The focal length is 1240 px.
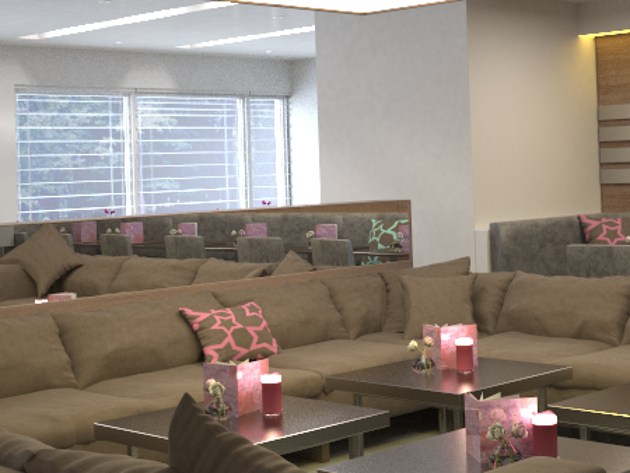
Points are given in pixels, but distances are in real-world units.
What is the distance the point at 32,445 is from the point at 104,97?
10.9 metres

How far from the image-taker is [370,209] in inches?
252

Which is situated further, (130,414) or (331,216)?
(331,216)

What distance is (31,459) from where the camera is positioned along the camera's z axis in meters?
2.45

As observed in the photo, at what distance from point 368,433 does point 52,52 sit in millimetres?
7931

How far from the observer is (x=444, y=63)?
7.06 metres

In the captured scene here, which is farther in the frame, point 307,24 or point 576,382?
point 307,24

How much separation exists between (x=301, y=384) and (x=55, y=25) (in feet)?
21.8

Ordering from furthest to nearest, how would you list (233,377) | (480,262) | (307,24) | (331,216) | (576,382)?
1. (307,24)
2. (480,262)
3. (331,216)
4. (576,382)
5. (233,377)

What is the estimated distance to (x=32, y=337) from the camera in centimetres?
475

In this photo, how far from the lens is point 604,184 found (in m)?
7.82

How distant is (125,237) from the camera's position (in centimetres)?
537

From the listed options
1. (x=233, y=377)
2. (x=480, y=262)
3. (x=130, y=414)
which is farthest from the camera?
(x=480, y=262)

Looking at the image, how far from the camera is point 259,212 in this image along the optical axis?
5884 mm

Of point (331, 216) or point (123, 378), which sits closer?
point (123, 378)

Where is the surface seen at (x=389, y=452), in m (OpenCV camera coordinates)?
(0.20, 0.58, 3.40)

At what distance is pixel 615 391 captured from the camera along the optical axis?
13.5 ft

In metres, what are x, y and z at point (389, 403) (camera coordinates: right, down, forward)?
(0.32, 0.70, 5.28)

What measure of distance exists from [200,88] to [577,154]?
686cm

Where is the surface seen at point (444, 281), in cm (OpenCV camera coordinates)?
(60, 21, 575)

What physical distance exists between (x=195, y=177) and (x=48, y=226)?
29.1 ft

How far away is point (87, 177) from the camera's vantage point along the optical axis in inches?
512

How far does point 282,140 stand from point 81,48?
303cm
